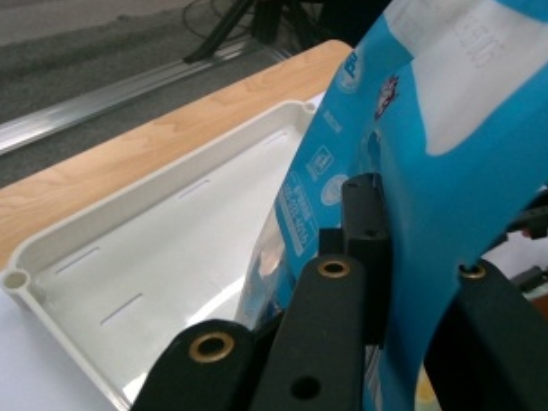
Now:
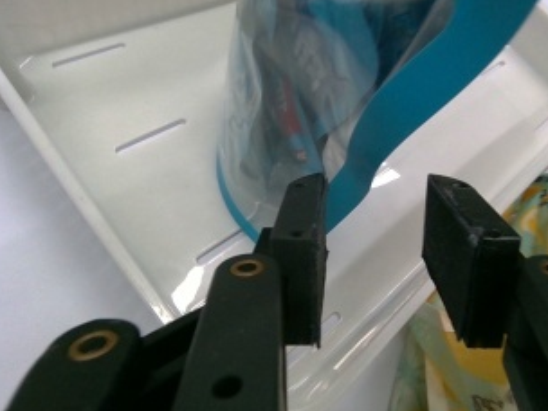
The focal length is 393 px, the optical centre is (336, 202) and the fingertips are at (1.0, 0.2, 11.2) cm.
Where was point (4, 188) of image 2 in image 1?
[35, 362]
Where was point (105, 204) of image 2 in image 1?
[97, 361]
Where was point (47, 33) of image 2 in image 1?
[51, 255]
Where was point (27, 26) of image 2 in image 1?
[41, 257]
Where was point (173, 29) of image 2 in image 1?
[130, 229]
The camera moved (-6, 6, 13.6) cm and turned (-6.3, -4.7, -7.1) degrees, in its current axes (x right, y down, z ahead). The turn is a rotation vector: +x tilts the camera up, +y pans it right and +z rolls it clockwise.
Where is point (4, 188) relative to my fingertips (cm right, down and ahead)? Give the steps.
Same point in image 1: (35, 362)
Lens distortion: small
Corrected for the turn = (35, 362) rotated by (6.3, 4.7, 7.1) degrees = (78, 274)
Disparity in y = 274 - 188 = 86 px
Pixels from centre = 274 - 202 = 72 px
Depth = (focal length × move down - pixels from centre × move ahead) / disparity = (393 × 6 - 72 × 13.6) / 86 = (2358 - 979.2) / 86 = 1378.8 / 86 = 16.0 cm
Right of the camera ≈ -13.7 cm
Down from the camera ≈ -0.6 cm
Offset = (right, down, depth) - fingertips = (-13.7, -0.6, 16.0) - (1.0, 0.2, 11.2) = (-14.7, -0.8, 4.8) cm
Is that point where the fingertips would close? no
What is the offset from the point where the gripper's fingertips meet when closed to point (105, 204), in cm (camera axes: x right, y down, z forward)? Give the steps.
Same point in image 1: (97, 361)
Lens distortion: small
Corrected for the turn = (97, 361) rotated by (6.3, 4.7, 7.1) degrees = (132, 281)
Disparity in y = 281 - 204 = 77 px
Pixels from centre = 281 - 202 = 79 px
Depth = (focal length × move down - pixels from centre × move ahead) / disparity = (393 × 6 - 79 × 13.6) / 77 = (2358 - 1074.4) / 77 = 1283.6 / 77 = 16.7 cm
Right of the camera = (x - centre x) × depth / focal length = (105 - 336) × 16.7 / 393 = -9.8 cm
Down from the camera = (y - centre y) × depth / focal length = (204 - 202) × 16.7 / 393 = 0.1 cm
Offset = (right, down, depth) - fingertips = (-9.8, 0.1, 16.7) - (1.0, 0.2, 11.2) = (-10.8, -0.1, 5.5) cm
Is that point where the fingertips would close? no
